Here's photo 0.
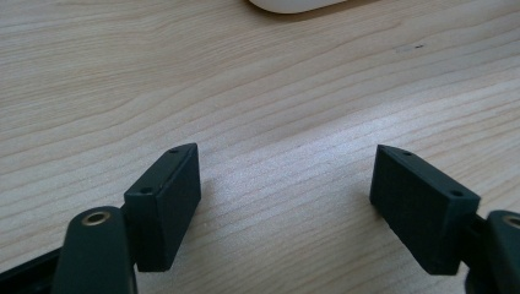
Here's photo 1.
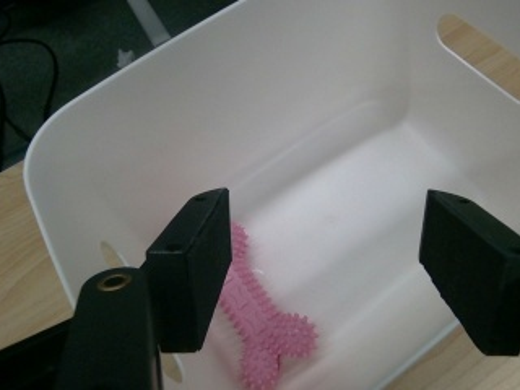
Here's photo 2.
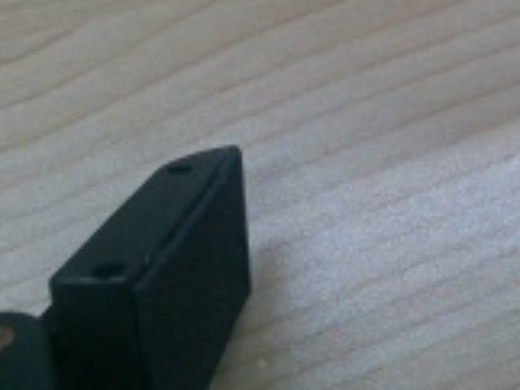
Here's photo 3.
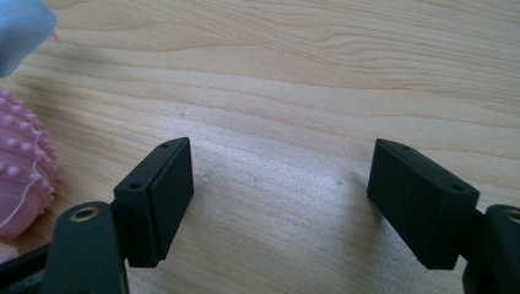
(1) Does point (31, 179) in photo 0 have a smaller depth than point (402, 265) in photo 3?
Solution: nope
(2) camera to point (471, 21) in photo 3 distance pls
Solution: ~6.0in
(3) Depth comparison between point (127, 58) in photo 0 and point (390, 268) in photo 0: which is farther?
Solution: point (127, 58) in photo 0
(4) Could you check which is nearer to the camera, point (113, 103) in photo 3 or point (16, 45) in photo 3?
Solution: point (16, 45) in photo 3
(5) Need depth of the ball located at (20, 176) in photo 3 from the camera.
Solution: ~2.9in
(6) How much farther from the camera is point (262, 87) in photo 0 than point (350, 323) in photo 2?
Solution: 1.1in
